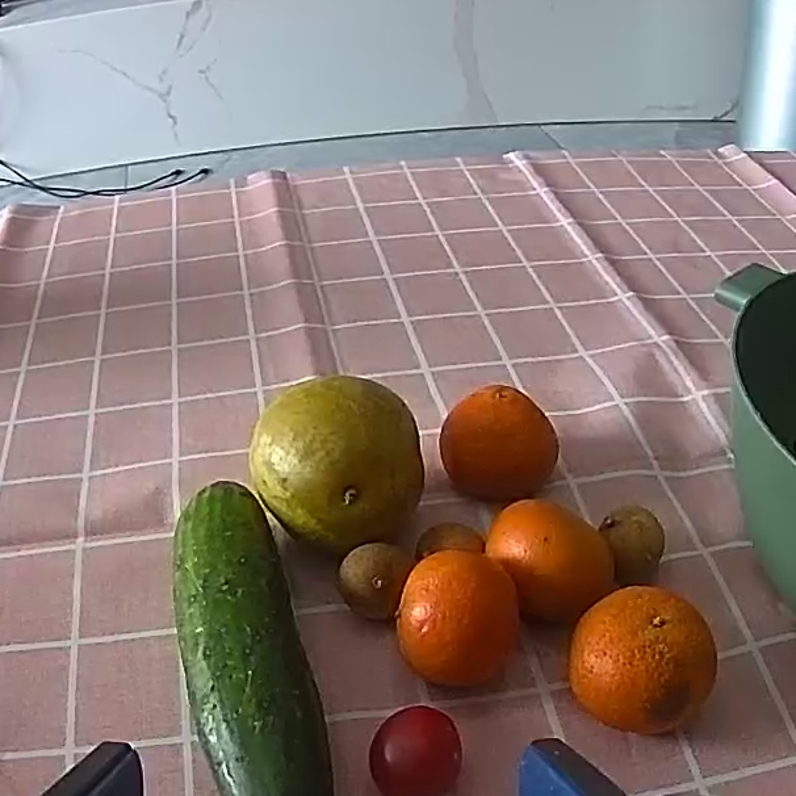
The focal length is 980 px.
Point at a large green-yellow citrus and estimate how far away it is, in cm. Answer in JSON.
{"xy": [338, 464], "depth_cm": 32.1}
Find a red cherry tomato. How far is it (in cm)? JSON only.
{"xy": [417, 755], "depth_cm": 27.1}
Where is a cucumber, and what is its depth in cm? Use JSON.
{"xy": [248, 670], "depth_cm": 27.8}
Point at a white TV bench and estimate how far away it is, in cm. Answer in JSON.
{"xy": [259, 46], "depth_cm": 158.7}
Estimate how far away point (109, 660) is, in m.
0.329
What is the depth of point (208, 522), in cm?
32.9
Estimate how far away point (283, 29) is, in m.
1.569
